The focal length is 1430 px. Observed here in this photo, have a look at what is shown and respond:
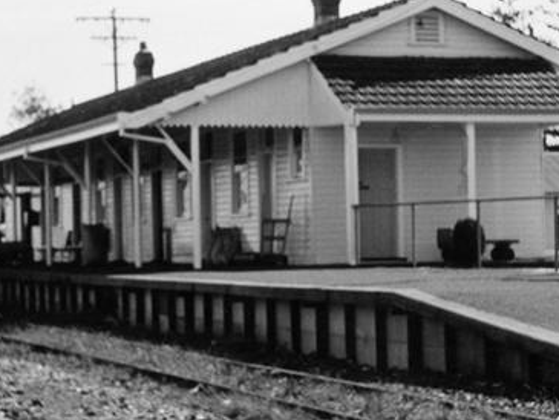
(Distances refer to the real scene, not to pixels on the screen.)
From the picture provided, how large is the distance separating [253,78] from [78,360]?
681cm

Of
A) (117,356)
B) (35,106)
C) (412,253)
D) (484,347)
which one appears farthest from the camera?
(35,106)

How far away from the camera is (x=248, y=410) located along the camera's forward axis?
10676mm

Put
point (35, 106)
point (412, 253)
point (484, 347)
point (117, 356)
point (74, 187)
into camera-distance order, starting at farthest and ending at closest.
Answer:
point (35, 106) > point (74, 187) > point (412, 253) > point (117, 356) > point (484, 347)

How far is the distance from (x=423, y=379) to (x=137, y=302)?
7247 mm

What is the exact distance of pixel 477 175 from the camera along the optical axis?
69.7ft

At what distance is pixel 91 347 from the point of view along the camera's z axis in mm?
15561

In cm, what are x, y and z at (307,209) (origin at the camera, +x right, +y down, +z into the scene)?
(39, -1, 2021)

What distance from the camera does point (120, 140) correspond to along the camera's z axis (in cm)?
2542

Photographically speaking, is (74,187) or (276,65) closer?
(276,65)

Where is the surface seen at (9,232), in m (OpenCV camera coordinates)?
(-7.70, 0.64, 40.59)

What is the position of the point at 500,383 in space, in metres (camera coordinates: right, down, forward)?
(1.71, 1.35, 11.19)

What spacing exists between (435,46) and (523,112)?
65.2 inches

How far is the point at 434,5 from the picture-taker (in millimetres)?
20406

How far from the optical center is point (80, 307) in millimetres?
20491

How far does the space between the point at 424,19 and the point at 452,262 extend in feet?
12.5

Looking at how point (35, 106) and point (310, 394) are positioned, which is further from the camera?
point (35, 106)

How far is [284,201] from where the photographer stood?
2098 centimetres

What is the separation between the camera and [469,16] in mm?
20691

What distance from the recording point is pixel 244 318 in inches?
618

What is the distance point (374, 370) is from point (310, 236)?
287 inches

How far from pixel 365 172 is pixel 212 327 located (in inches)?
205
